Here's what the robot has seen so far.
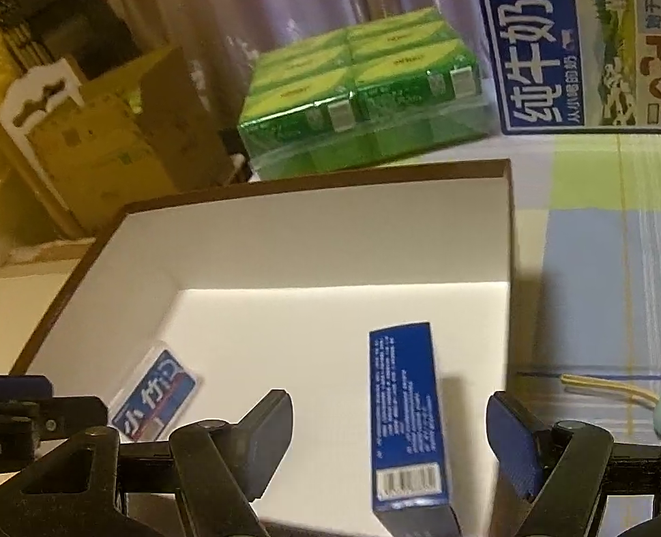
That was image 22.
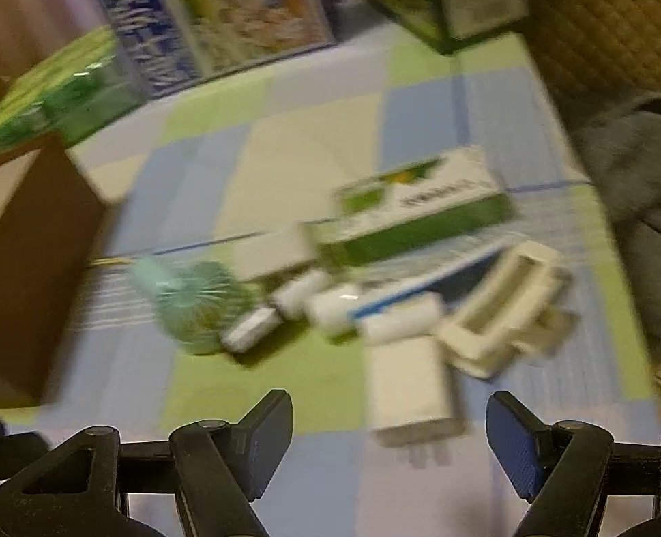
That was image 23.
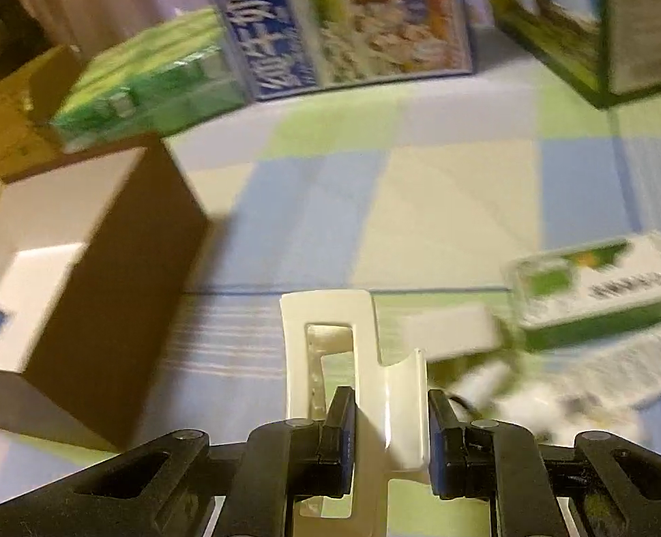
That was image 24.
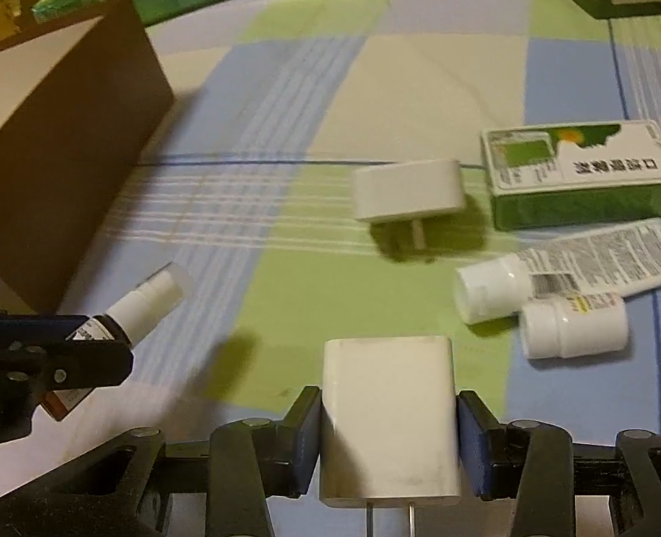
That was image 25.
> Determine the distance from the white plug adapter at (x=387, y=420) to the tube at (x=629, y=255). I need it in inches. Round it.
7 inches
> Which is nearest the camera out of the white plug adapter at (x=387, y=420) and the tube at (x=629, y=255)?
The white plug adapter
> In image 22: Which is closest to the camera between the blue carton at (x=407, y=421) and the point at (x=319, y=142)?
The blue carton at (x=407, y=421)
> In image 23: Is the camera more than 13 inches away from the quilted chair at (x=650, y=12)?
Yes
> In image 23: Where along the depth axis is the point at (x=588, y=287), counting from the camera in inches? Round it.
11 inches
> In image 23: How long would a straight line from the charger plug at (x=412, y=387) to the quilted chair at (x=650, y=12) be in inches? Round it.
26 inches
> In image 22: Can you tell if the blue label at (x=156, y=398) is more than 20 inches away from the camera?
No
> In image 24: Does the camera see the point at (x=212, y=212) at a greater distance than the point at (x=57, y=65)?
No
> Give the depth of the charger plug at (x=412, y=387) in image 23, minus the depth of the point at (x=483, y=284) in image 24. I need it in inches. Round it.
-4 inches
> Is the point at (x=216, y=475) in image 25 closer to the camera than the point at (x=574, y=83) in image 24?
Yes
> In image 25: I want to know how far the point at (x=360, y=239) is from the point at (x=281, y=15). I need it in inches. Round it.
14 inches
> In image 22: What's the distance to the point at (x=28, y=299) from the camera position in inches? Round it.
47 inches
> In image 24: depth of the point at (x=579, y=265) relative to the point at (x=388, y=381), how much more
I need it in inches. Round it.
7 inches
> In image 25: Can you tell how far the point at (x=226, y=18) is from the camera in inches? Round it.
21 inches
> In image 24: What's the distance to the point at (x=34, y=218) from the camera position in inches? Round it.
21 inches
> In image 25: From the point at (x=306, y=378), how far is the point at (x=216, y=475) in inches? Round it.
7 inches
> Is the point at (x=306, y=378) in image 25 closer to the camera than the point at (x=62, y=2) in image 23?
Yes
